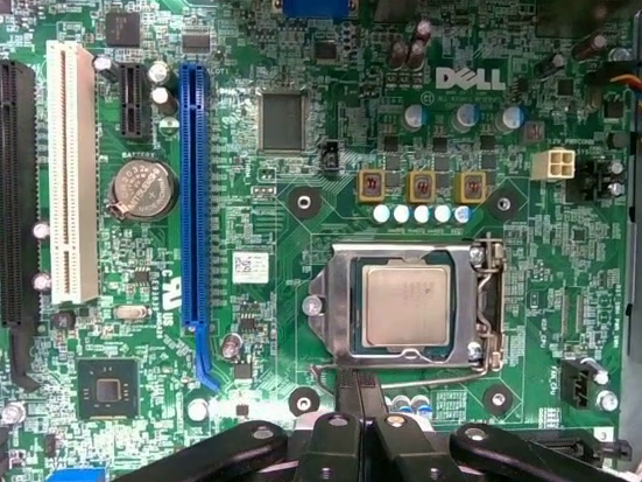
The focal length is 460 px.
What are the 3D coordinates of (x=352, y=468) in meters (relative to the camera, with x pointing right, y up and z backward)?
(0.006, -0.045, -0.090)

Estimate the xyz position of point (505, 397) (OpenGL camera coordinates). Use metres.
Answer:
(0.071, -0.061, -0.176)

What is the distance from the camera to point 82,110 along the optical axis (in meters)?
0.159

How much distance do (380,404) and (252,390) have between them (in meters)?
0.059

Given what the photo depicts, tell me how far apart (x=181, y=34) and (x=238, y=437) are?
13.8cm

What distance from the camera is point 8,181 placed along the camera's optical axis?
15.7cm

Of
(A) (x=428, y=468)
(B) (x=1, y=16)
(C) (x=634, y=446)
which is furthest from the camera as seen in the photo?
(C) (x=634, y=446)

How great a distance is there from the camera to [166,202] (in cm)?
16.3

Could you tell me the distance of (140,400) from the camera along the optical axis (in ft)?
0.564

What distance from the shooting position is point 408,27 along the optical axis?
0.169m

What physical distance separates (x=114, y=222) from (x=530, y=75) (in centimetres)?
16.4

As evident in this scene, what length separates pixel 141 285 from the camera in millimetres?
170

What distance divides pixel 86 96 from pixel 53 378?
10.2 centimetres

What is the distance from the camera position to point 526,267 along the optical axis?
0.174 m

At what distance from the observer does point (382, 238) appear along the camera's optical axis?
0.172m

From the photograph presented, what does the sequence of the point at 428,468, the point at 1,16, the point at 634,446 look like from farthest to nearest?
1. the point at 634,446
2. the point at 1,16
3. the point at 428,468

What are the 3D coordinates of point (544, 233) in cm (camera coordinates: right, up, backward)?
(8.6, 0.3, -17.3)

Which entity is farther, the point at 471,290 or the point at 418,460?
the point at 471,290

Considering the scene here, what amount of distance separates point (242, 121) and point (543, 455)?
0.452 feet

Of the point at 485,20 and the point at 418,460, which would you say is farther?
the point at 485,20

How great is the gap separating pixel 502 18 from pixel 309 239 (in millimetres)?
110

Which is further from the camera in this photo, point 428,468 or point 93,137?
point 93,137

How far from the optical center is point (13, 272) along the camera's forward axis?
15.9 cm
